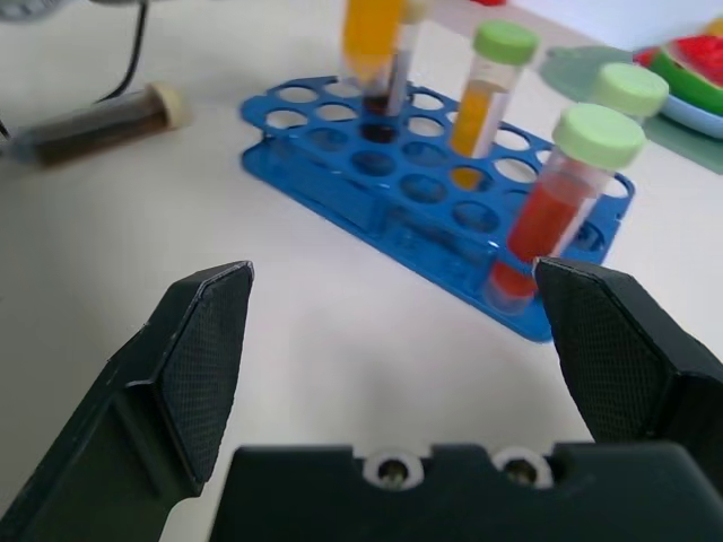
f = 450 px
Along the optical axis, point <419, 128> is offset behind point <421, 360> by 9.1 centimeters.
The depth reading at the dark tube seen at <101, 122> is 29.6 centimeters.
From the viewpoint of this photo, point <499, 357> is 23.8 centimeters away.
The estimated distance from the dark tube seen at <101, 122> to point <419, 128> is 21.7 centimeters.
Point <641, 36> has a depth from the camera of 57.8 centimeters.
